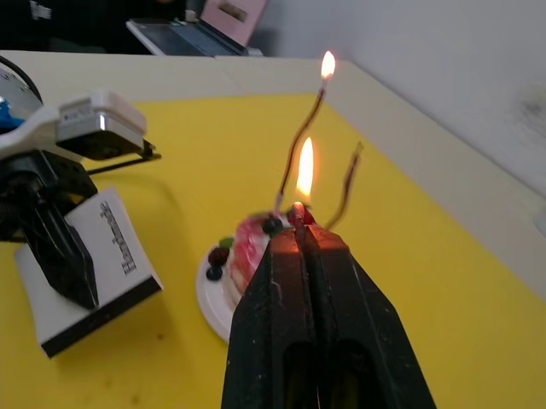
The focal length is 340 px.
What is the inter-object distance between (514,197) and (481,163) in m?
0.095

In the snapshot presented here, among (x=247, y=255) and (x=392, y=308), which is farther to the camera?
(x=247, y=255)

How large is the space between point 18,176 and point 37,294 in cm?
7.1

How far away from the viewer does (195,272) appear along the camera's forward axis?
0.291 metres

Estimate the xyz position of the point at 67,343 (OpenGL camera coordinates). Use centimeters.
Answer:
(-11.6, -8.1, -18.6)

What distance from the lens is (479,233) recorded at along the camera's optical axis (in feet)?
1.491

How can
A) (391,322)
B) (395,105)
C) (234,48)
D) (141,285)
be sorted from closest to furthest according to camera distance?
(391,322)
(141,285)
(395,105)
(234,48)

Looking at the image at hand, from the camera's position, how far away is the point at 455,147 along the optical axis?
65.1cm

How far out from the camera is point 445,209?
47.7cm

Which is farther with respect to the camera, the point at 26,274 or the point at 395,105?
the point at 395,105

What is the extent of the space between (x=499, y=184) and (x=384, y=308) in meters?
0.638

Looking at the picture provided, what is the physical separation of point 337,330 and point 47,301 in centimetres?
19.8

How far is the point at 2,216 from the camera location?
19.7cm

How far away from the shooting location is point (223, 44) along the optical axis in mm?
1137

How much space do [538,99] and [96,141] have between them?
0.690m

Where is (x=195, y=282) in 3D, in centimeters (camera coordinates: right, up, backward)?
(-6.6, -6.9, -28.3)

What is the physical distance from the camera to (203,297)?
9.95 inches

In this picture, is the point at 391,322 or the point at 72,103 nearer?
the point at 391,322

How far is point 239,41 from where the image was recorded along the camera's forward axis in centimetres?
114.3

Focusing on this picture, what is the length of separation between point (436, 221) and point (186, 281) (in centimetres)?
32.7

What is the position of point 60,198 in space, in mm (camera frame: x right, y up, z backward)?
(-132, 2, -205)

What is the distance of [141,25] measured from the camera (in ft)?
3.598

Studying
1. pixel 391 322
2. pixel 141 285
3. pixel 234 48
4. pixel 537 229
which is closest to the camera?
pixel 391 322
